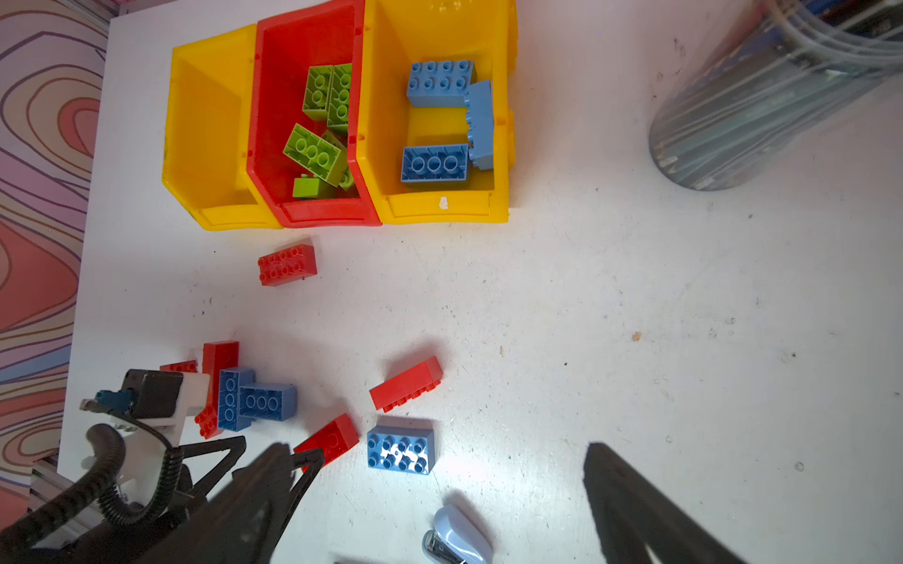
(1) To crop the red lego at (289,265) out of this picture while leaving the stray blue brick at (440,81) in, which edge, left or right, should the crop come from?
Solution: left
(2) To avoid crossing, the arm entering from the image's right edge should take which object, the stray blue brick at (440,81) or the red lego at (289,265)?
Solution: the stray blue brick
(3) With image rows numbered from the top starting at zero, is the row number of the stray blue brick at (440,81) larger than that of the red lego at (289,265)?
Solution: no
